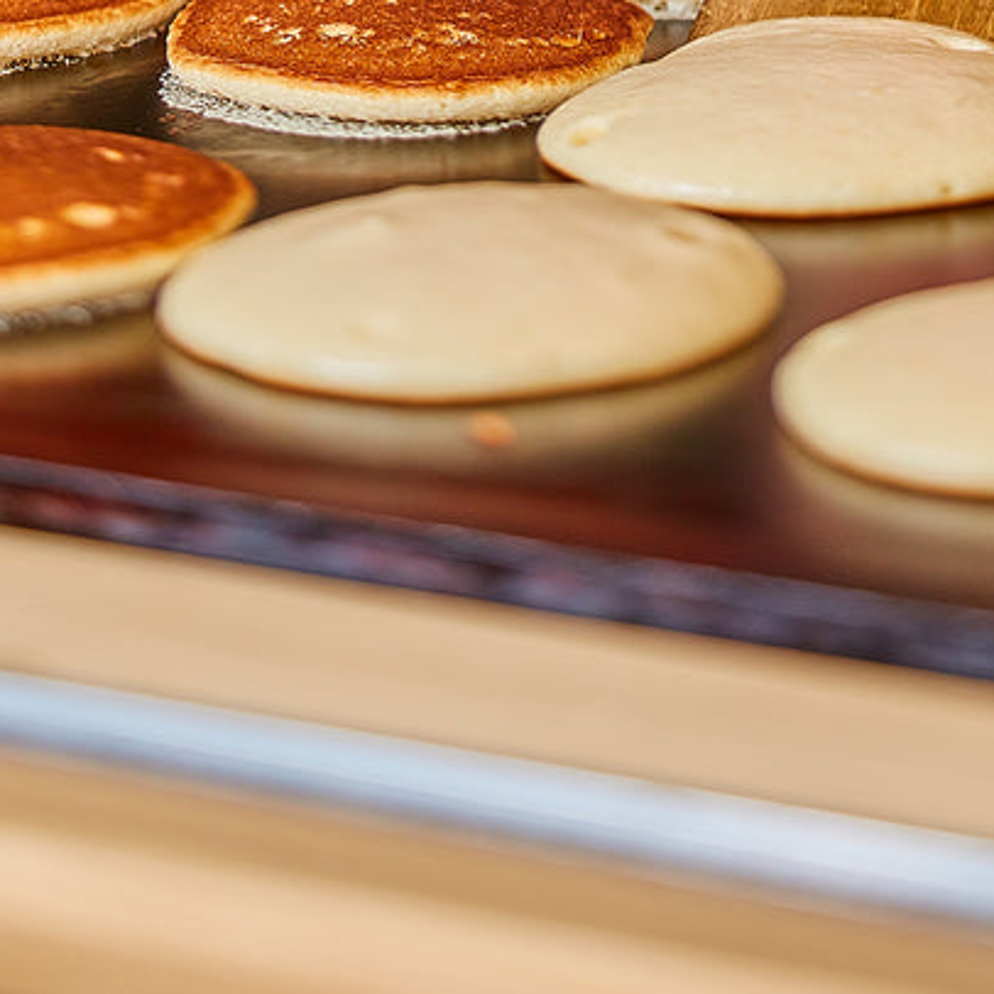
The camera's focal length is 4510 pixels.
distance camera the dorayaki pancake @ column 473, row 292
(in cm) Just the number. 77.1
Depth of pixel column 620, row 304 from the viewer (cm)? Just the number. 77.2
Check whether the distance from the camera to pixel column 698, row 556 exceeds 100 cm. Write 1 for yes and 0 for no. 0
Guess how far pixel column 309, row 706 is from the lens. (in cm) Just the number. 66.2
What's the depth of pixel column 250, row 498 in this frame (cm)? Just the number. 70.3
Straight-line distance, pixel column 309, row 706 to the dorayaki pancake @ column 473, row 292 (cm)? Just the number. 12.5
